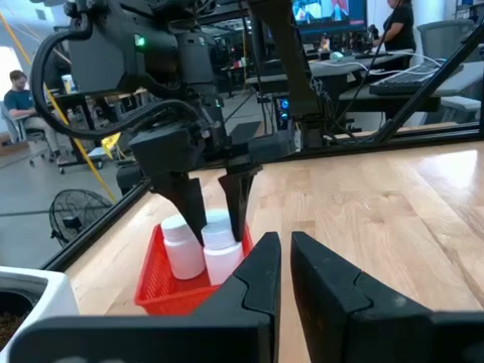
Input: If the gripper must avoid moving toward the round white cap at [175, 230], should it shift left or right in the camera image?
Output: Right
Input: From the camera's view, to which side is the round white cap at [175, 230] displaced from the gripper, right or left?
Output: Left
